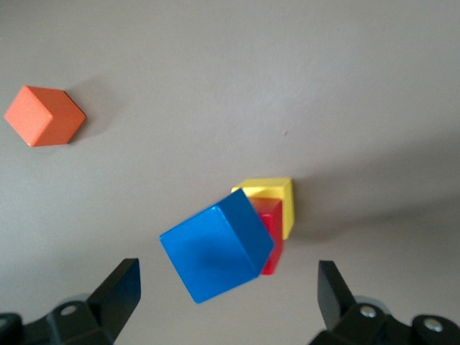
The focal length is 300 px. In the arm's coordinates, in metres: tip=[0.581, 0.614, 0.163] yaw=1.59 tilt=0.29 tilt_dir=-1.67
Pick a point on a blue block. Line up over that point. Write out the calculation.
Blue block: at (217, 250)
Where the gripper would land: (237, 262)
Offset right in the image: about -0.012 m
Offset up in the image: about 0.005 m
Image right, in the arm's axes = (cos(yaw), sin(yaw)) = (cos(1.59), sin(1.59)) = (-0.019, 1.000)
Image up, in the arm's axes = (-sin(yaw), cos(yaw)) = (-1.000, -0.019)
Move = offset right * image right + offset up * image up = -0.012 * (-0.019, 1.000) + 0.005 * (-1.000, -0.019) = (-0.005, -0.012) m
New position = tip + move = (0.581, 0.614) + (-0.005, -0.012) = (0.576, 0.602) m
Distance to move = sqrt((-0.005)^2 + (-0.012)^2) = 0.013 m
Lined up already (within 0.02 m)? 0.013 < 0.02, so yes
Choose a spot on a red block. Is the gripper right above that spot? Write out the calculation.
Red block: at (268, 208)
Where the gripper would land: (237, 262)
Offset right in the image: about 0.003 m
Offset up in the image: about 0.016 m
Image right, in the arm's axes = (cos(yaw), sin(yaw)) = (cos(1.59), sin(1.59)) = (-0.019, 1.000)
Image up, in the arm's axes = (-sin(yaw), cos(yaw)) = (-1.000, -0.019)
Move = offset right * image right + offset up * image up = 0.003 * (-0.019, 1.000) + 0.016 * (-1.000, -0.019) = (-0.016, 0.003) m
New position = tip + move = (0.581, 0.614) + (-0.016, 0.003) = (0.565, 0.617) m
Distance to move = sqrt((-0.016)^2 + 0.003^2) = 0.016 m
Lined up (within 0.02 m)? 0.016 < 0.02, so yes
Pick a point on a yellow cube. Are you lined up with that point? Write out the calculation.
Yellow cube: at (277, 188)
Where the gripper would land: (237, 262)
Offset right in the image: about 0.001 m
Offset up in the image: about 0.024 m
Image right, in the arm's axes = (cos(yaw), sin(yaw)) = (cos(1.59), sin(1.59)) = (-0.019, 1.000)
Image up, in the arm's axes = (-sin(yaw), cos(yaw)) = (-1.000, -0.019)
Move = offset right * image right + offset up * image up = 0.001 * (-0.019, 1.000) + 0.024 * (-1.000, -0.019) = (-0.024, 0.001) m
New position = tip + move = (0.581, 0.614) + (-0.024, 0.001) = (0.557, 0.615) m
Distance to move = sqrt((-0.024)^2 + 0.001^2) = 0.024 m
Lined up (within 0.02 m)? 0.024 >= 0.02, so no
